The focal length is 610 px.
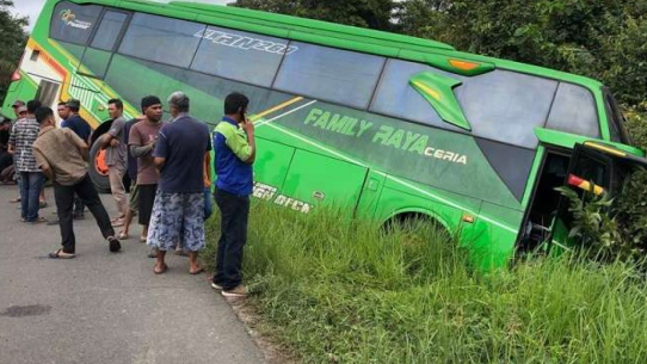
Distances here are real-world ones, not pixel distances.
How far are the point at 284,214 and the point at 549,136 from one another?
3.02 meters

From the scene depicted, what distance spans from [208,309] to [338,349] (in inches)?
57.1

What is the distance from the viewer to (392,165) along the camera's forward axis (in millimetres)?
7352

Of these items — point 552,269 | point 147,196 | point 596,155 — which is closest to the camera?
point 552,269

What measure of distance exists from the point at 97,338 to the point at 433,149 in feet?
14.0

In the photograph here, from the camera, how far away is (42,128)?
22.7 feet

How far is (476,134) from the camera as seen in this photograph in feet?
22.8

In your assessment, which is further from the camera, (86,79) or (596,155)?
(86,79)

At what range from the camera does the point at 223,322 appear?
4770 millimetres

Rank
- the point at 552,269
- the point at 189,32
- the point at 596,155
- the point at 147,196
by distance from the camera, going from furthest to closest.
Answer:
the point at 189,32, the point at 147,196, the point at 596,155, the point at 552,269

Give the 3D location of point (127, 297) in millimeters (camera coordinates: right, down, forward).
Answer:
(-1695, 998, 5296)

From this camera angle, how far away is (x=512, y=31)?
12.4 metres

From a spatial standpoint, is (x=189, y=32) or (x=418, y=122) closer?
(x=418, y=122)

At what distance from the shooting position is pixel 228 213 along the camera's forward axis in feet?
17.4

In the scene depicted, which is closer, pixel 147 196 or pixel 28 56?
pixel 147 196

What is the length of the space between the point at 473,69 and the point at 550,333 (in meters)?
4.14

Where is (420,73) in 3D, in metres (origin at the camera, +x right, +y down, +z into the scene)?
(1.21, -1.36, 7.57)

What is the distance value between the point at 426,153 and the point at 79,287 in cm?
400

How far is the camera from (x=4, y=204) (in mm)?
10128

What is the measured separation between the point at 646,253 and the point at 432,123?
9.02 feet

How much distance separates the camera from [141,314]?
16.1ft

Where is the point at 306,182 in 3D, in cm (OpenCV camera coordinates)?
(-22, 0, 789)

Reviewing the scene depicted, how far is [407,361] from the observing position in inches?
140
